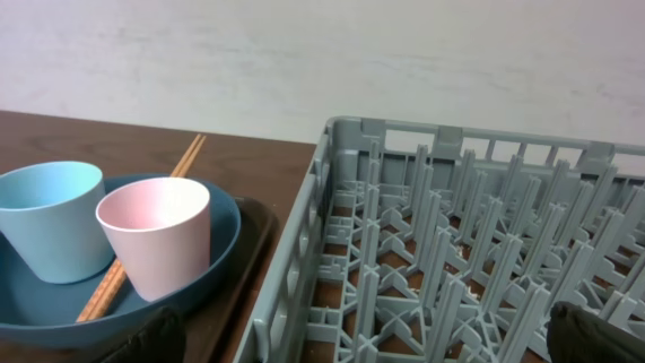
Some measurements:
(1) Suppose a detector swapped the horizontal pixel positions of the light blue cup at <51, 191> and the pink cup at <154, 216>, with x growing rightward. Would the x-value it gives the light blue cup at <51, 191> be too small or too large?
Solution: too large
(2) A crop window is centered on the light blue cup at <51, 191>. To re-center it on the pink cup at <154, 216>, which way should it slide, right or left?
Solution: right
